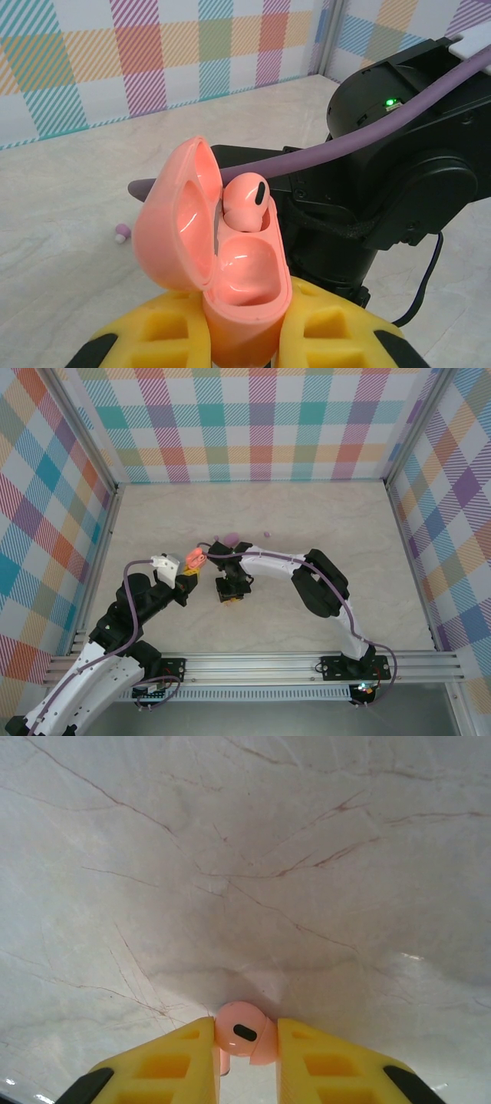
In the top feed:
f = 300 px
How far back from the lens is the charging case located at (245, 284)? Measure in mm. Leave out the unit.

77

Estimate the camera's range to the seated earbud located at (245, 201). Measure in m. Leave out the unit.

0.092

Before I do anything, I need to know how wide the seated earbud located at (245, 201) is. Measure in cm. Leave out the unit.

1.5

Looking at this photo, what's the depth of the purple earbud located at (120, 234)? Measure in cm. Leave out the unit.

38.9

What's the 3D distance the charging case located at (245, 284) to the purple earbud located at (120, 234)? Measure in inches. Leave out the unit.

13.8

